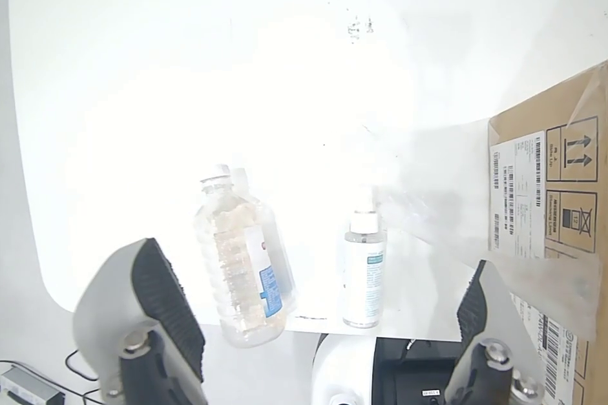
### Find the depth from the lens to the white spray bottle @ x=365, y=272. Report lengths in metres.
Approximately 0.300 metres.

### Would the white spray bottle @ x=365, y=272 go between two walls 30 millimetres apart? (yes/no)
No

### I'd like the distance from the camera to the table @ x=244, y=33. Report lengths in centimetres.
Around 30.4 centimetres.

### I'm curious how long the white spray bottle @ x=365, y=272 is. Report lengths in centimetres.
Around 14.3 centimetres, longest side.

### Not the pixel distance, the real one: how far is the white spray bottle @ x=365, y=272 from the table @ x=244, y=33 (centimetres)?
26.8 centimetres or so.

